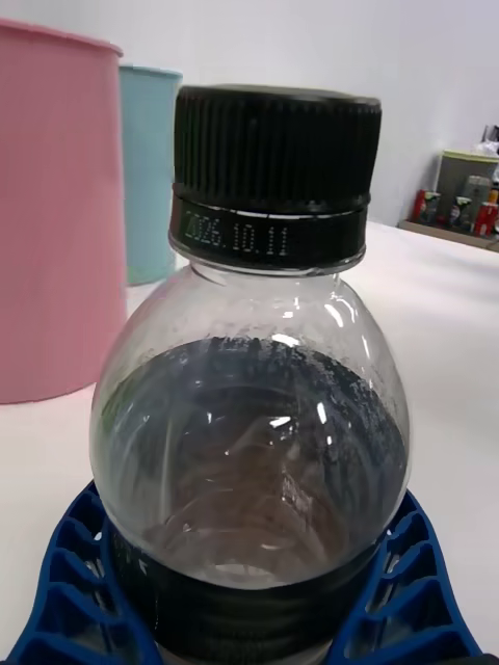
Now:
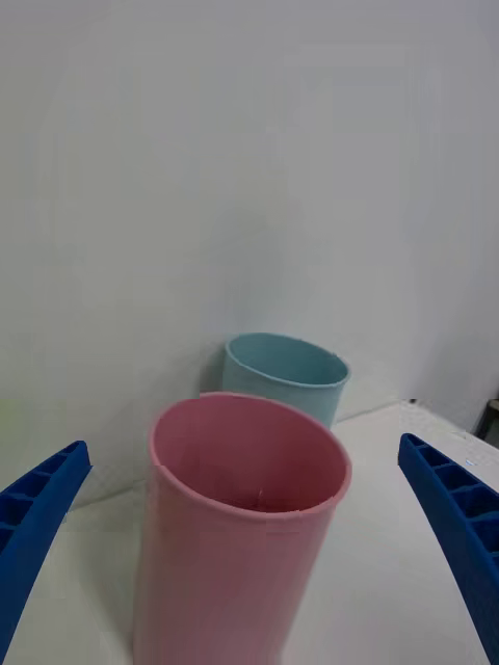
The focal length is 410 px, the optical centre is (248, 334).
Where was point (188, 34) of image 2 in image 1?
out of view
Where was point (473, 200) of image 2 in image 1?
out of view
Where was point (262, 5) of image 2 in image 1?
out of view
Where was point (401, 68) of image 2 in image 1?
out of view
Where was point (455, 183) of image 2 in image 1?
out of view
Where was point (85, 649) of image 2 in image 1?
out of view
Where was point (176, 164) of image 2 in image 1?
out of view
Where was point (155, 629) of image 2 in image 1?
out of view
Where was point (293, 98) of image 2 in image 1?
out of view
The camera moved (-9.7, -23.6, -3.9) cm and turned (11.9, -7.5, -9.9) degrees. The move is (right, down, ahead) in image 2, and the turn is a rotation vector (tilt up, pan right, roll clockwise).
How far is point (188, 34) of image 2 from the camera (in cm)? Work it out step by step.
In image 1: out of view, so can't triangulate
Estimated depth ~ 38.6 cm
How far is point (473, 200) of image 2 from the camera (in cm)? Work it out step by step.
In image 1: out of view, so can't triangulate
Estimated depth ~ 82.4 cm
